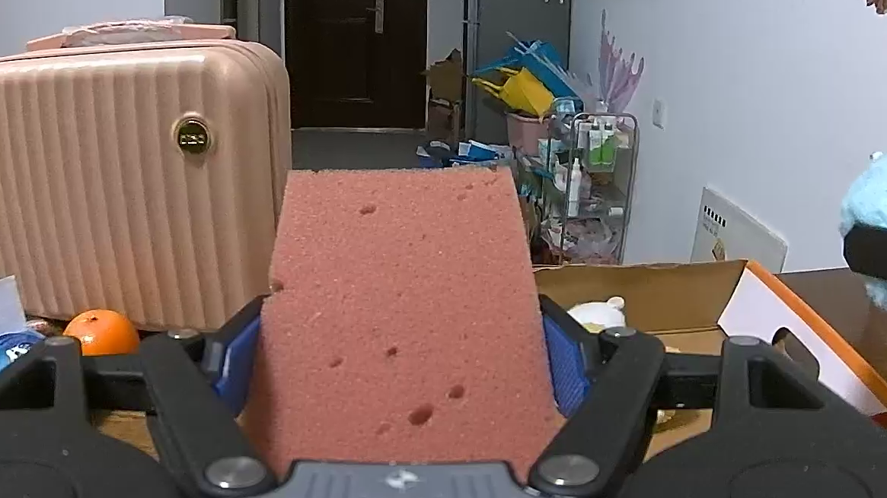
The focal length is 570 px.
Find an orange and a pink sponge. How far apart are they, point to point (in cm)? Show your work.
Orange: pixel (101, 333), depth ≈ 36.1 cm
Pink sponge: pixel (400, 306), depth ≈ 13.1 cm
Offset in the image plane ≈ 23.7 cm
Depth offset = 36.1 - 13.1 = 23.0 cm
Straight-line distance = √(offset in the image plane² + depth offset²) = √(23.7² + 23.0²) = 33.0 cm
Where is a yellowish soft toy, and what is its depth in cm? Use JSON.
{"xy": [598, 314], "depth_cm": 40.5}
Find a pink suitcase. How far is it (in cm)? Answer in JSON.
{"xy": [119, 185], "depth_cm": 39.4}
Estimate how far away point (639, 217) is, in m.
1.904
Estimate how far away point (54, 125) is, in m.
0.380
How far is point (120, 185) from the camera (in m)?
0.394
